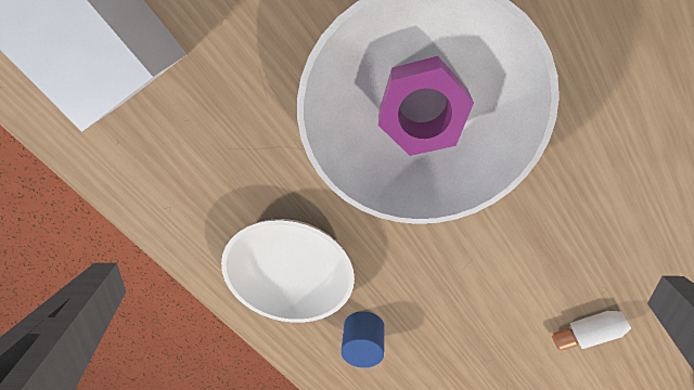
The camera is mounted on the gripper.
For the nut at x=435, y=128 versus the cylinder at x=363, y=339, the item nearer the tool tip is the nut.
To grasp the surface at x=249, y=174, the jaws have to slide left.
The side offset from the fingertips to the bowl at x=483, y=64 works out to 55 mm right.
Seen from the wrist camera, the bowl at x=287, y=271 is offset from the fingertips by 47 mm left.
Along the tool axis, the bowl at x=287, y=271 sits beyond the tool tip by 157 mm.
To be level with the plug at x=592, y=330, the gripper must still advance 130 mm.
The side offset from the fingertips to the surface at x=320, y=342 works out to 28 mm left.
